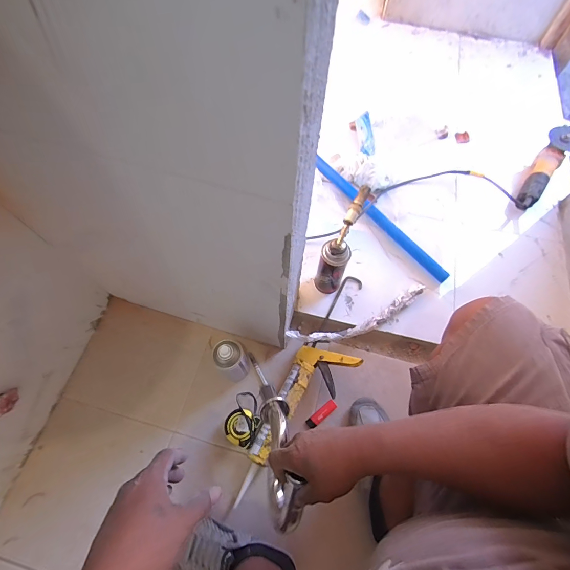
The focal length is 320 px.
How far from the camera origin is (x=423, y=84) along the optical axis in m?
1.158

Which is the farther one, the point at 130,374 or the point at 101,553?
the point at 130,374

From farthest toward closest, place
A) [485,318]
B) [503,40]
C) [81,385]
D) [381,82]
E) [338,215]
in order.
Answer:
[503,40]
[381,82]
[338,215]
[81,385]
[485,318]

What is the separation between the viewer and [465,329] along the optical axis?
0.473 metres

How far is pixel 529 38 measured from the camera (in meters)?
1.289

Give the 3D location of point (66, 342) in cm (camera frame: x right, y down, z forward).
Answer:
(-48.7, 12.7, 71.2)

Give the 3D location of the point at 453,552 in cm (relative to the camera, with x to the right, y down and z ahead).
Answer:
(13.9, 22.1, 26.4)

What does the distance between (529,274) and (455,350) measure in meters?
0.602

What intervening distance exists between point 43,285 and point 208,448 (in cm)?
49.0

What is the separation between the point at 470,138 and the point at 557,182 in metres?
0.312

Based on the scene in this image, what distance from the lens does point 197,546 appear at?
1.988 feet

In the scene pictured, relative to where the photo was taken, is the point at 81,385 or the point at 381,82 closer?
the point at 81,385

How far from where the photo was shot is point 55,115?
20.13 inches

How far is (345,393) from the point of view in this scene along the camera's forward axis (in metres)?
0.776

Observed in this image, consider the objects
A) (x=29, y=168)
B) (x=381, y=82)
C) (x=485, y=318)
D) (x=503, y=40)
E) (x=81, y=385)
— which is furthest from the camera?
(x=503, y=40)

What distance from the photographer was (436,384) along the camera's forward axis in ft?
1.566

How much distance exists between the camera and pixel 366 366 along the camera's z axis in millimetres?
802

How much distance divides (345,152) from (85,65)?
0.726 meters

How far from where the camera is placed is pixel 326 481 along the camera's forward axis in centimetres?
38.8

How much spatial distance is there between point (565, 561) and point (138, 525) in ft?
1.122

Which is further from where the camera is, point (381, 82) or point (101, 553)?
point (381, 82)

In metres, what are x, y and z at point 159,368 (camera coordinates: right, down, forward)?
(-0.317, 0.212, 0.809)

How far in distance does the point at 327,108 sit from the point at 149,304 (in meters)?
0.866
